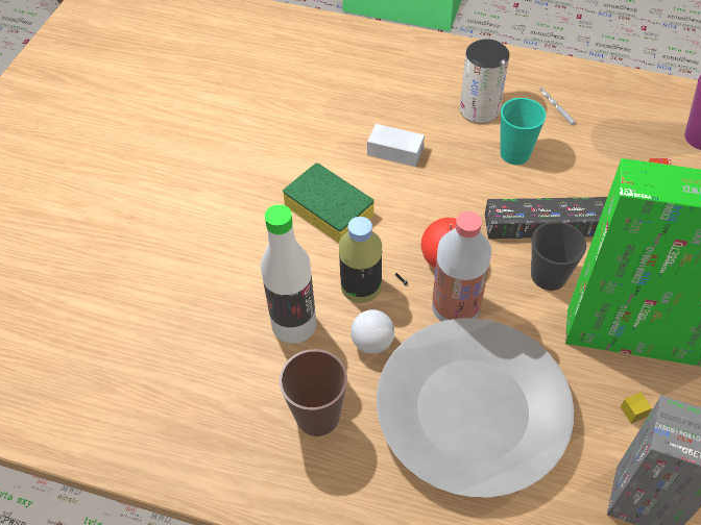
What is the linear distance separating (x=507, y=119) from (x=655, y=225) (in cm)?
43.6

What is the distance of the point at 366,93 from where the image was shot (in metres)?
1.37

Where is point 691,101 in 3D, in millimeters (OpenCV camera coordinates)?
(562, -266, 1341)

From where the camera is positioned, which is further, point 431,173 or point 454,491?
point 431,173

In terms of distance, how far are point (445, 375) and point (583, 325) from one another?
186mm

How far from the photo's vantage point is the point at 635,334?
3.364 feet

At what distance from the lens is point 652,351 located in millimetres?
1047

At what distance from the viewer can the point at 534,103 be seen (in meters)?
1.22

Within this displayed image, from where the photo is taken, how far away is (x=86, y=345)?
1092mm

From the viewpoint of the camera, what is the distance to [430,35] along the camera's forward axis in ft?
4.76

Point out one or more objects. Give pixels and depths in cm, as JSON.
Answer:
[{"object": "cube", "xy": [635, 407], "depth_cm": 99.3}, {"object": "cup", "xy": [518, 138], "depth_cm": 120.8}, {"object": "box", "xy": [684, 260], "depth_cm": 89.3}, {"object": "bottle", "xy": [287, 279], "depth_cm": 97.1}]

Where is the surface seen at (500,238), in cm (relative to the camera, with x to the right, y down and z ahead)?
(21.6, -3.5, 117.9)

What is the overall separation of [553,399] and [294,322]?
337mm

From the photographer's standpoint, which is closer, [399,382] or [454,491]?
[454,491]

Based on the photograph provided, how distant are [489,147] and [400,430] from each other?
511 mm

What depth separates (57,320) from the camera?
111.6 centimetres

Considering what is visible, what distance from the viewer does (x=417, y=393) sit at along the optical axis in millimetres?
1034

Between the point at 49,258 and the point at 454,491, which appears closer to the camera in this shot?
the point at 454,491
